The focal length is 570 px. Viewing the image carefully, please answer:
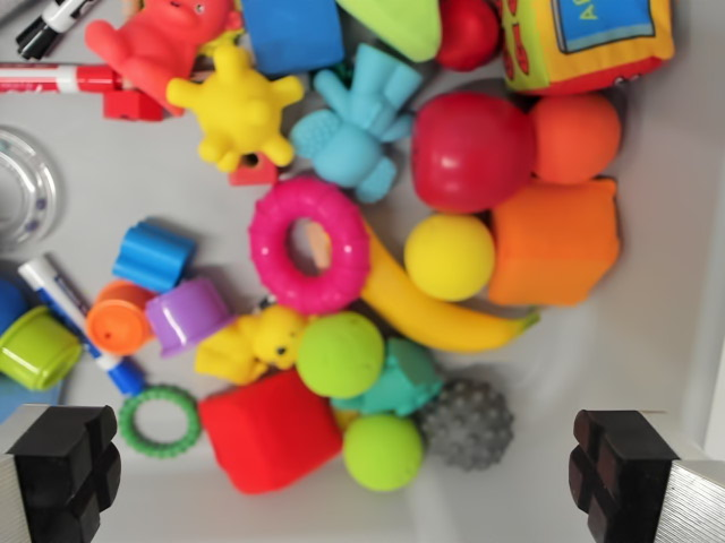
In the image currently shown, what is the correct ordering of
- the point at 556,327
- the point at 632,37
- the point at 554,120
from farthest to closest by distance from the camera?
the point at 556,327
the point at 554,120
the point at 632,37

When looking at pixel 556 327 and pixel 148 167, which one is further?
pixel 556 327

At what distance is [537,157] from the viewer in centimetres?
37.9

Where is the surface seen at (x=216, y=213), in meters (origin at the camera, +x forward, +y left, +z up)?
(0.416, 0.113, 0.043)

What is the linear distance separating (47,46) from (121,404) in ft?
0.863

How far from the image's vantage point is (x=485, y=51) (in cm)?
36.2

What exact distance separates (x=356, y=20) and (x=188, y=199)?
0.555ft

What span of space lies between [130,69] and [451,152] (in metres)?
0.192

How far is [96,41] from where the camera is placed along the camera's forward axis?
32.9cm

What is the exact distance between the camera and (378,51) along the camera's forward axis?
0.353 m

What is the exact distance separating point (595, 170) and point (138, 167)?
1.022 ft

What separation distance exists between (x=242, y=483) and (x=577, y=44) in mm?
375

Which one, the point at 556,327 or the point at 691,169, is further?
the point at 556,327

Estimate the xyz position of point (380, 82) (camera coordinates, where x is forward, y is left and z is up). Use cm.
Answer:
(36.0, -0.5, 11.9)

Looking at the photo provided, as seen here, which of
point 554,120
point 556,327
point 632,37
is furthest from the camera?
point 556,327

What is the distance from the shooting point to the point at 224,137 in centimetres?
33.0

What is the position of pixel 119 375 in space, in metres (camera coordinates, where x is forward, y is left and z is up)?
(0.431, 0.189, -0.077)

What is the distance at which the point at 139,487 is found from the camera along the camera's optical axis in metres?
0.460

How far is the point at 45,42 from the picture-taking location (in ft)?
1.199

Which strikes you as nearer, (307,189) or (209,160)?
(209,160)

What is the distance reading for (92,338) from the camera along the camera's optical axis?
15.95 inches

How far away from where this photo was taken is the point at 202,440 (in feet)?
1.536

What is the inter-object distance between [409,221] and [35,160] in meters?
0.261
